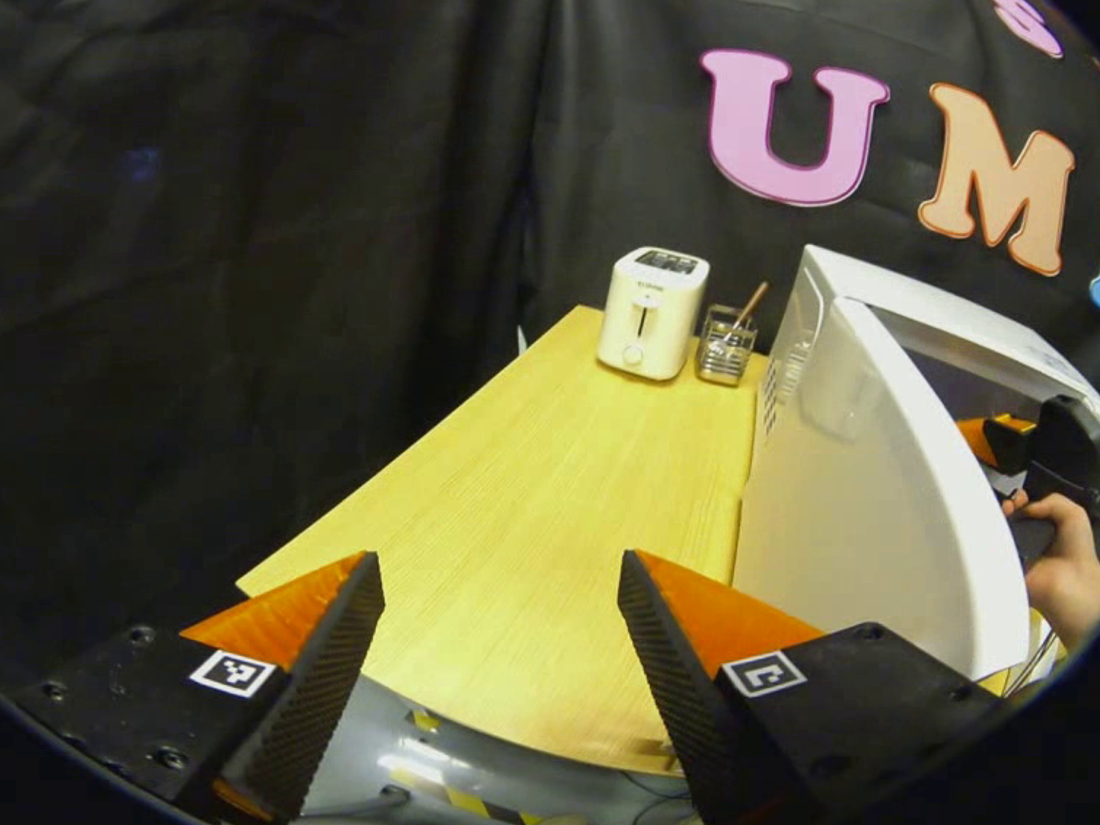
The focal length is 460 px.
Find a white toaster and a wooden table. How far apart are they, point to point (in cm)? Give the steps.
White toaster: at (653, 312), depth: about 57.9 cm
Wooden table: at (520, 524), depth: about 36.3 cm
Difference in the image plane: about 28.5 cm
Depth difference = 57.9 - 36.3 = 21.6 cm
Total distance = sqrt(difference in the image plane^2 + depth difference^2) = sqrt(28.5^2 + 21.6^2) = 35.8 cm
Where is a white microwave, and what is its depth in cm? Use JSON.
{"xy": [855, 509], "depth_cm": 16.7}
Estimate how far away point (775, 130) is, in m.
0.590
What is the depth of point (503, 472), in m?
0.421
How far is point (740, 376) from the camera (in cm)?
61.5
